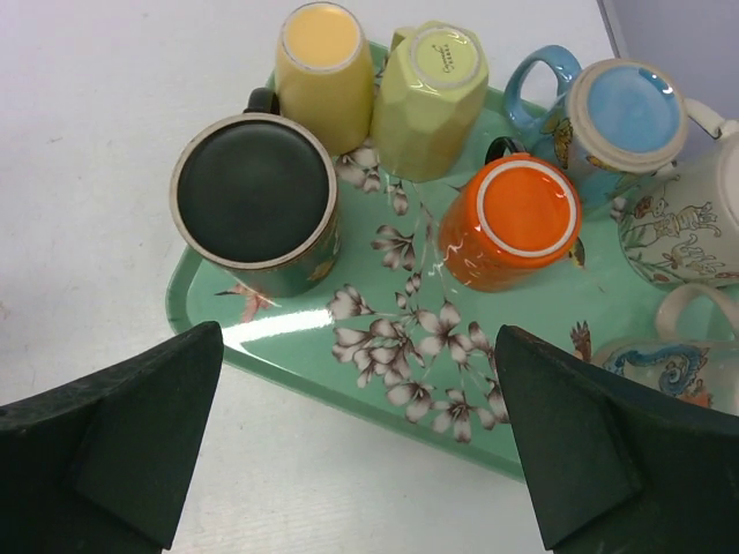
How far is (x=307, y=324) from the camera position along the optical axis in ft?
1.221

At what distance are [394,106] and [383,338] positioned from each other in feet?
0.586

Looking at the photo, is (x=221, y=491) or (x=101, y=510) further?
(x=221, y=491)

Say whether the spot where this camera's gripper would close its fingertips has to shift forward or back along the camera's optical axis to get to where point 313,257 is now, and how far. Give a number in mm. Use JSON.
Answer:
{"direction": "forward", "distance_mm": 146}

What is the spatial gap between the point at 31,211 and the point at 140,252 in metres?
0.100

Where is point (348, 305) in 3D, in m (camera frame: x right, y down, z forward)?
(-0.016, 0.025, 0.376)

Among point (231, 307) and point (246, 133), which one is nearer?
point (246, 133)

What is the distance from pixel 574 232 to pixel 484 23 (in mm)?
254

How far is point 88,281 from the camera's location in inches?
14.68

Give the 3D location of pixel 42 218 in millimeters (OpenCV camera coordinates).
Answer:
(-275, -48, 380)

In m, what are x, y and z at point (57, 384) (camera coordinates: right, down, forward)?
(-0.246, 0.087, 0.357)

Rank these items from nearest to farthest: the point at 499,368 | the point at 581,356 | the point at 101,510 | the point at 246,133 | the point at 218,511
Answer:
the point at 101,510 < the point at 499,368 < the point at 246,133 < the point at 218,511 < the point at 581,356

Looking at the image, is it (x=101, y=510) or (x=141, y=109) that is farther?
(x=141, y=109)

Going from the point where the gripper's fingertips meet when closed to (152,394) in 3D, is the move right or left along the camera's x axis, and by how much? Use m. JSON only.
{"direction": "left", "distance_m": 0.045}

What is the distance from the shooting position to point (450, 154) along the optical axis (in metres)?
0.359

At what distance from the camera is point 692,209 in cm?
31.4

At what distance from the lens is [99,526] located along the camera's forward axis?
0.081m

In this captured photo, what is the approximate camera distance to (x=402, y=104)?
1.018 feet

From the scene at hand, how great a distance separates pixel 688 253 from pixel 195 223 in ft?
1.132

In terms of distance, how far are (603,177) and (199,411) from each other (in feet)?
0.960

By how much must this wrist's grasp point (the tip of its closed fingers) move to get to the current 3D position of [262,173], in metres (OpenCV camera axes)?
(-0.061, -0.081, 0.130)

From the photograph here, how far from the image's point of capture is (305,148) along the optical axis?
0.924 ft

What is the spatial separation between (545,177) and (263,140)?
0.191 m

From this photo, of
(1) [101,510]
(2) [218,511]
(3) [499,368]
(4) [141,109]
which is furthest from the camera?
(4) [141,109]

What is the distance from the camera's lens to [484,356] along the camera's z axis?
14.71 inches

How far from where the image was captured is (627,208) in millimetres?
395

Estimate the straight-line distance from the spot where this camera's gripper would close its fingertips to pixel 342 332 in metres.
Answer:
0.225
